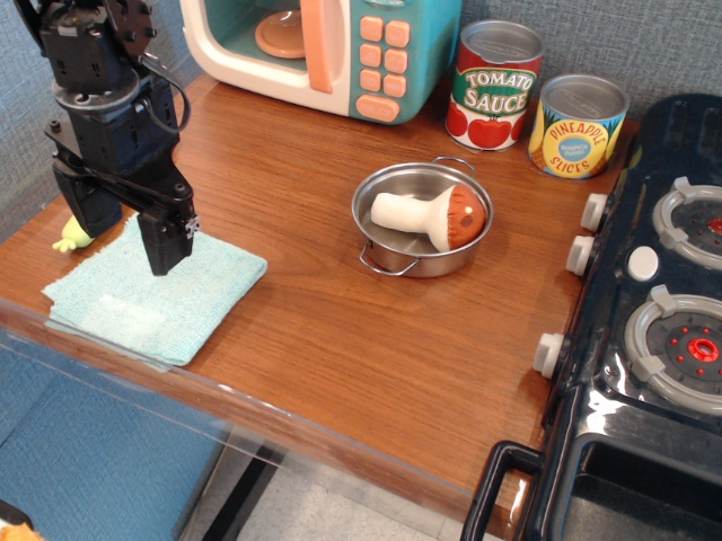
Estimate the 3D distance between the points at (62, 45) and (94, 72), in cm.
1.7
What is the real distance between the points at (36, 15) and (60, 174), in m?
0.097
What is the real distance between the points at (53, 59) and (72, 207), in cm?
11.0
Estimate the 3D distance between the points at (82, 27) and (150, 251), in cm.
12.4
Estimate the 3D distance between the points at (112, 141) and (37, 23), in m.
0.061
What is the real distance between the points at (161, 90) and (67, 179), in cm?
7.9
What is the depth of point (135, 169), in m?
0.359
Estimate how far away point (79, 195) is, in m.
0.390
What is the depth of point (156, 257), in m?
0.379
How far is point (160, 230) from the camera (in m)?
0.360
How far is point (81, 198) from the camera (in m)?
0.392
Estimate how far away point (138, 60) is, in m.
0.325
